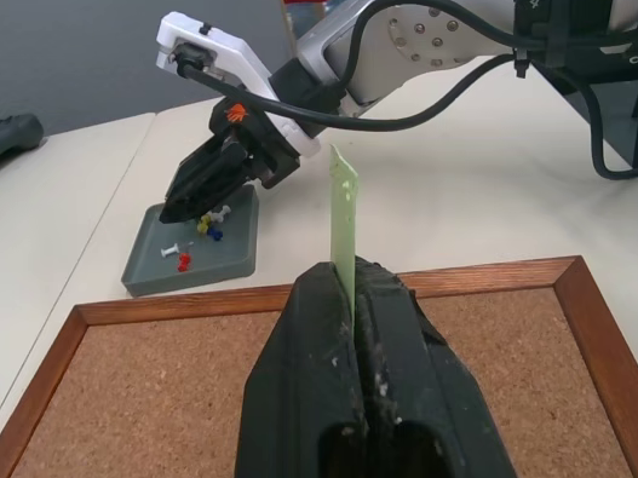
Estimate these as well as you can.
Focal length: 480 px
The spot at x=3, y=145 is at a depth of 22.7 inches.
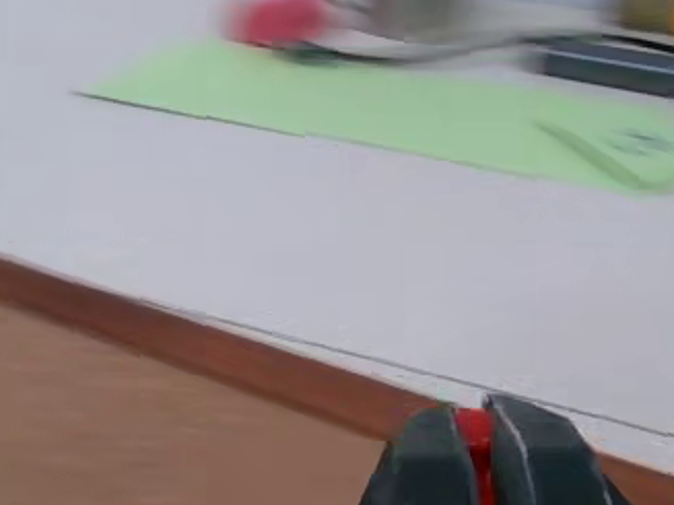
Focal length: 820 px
The spot at x=405, y=110 is at a depth of 16.7 inches.
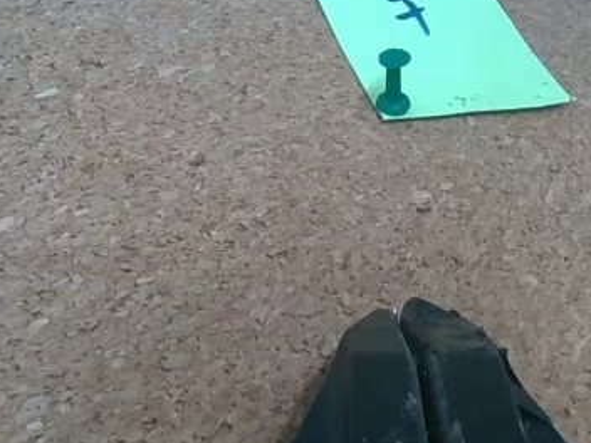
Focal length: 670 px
The spot at x=286, y=363 is at a depth of 3.9 inches.
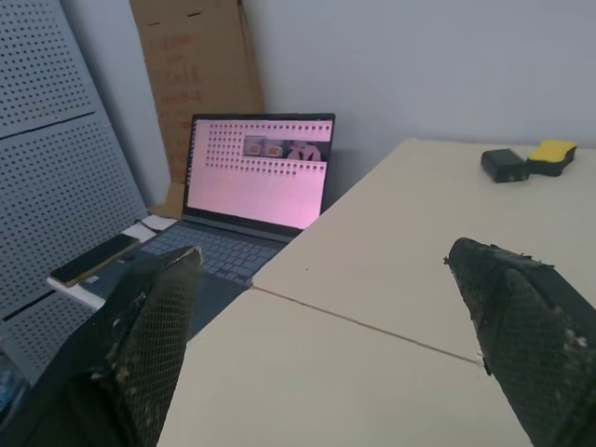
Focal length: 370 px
The spot at x=264, y=20 is at a depth of 26.4 inches.
